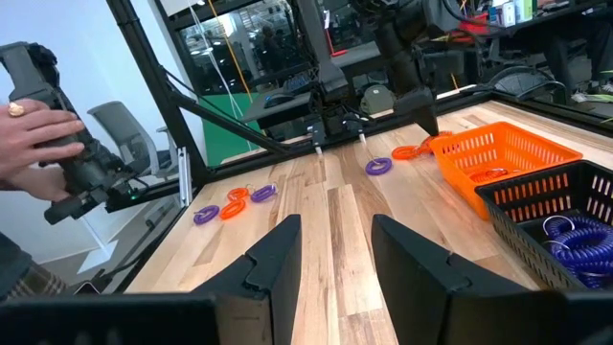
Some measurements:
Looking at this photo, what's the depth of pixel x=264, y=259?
7.2 centimeters
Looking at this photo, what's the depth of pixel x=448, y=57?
47.4 centimeters
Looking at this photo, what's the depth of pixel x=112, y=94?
277.0 centimeters
